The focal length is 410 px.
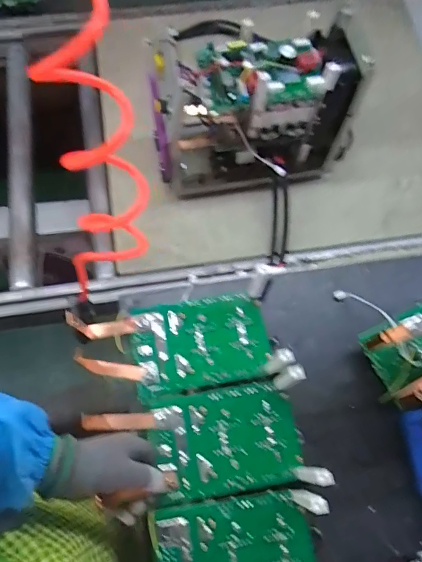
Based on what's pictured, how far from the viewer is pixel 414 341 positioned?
20.96 inches

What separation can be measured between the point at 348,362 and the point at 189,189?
0.406 metres

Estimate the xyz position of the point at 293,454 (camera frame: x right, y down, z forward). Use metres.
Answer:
(0.095, 0.200, 0.471)

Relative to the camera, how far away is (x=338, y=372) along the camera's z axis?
63.4 centimetres

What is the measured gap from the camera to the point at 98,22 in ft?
1.015

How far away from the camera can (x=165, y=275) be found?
2.302 ft

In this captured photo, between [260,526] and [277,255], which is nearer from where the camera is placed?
[260,526]

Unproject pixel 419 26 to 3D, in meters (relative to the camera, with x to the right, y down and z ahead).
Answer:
(0.462, -0.565, 0.949)

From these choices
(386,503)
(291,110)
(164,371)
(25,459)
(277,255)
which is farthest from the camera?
(277,255)

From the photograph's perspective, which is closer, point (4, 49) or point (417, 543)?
point (417, 543)

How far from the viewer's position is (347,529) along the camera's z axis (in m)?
0.549

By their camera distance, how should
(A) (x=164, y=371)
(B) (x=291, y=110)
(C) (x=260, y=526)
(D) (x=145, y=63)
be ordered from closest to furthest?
(C) (x=260, y=526)
(A) (x=164, y=371)
(B) (x=291, y=110)
(D) (x=145, y=63)

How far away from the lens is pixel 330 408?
616 millimetres

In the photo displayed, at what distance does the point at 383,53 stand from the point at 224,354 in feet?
2.636

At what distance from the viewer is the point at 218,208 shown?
0.747m

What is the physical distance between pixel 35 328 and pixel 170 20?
2.372 feet

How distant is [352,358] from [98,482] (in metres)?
0.417

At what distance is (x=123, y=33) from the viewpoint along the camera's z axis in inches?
37.09

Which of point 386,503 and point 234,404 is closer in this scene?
point 234,404

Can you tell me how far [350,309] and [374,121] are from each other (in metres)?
0.471

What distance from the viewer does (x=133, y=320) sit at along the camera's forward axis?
1.707 feet

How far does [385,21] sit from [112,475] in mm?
1031

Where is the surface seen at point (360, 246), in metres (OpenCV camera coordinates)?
(0.262, -0.059, 0.731)
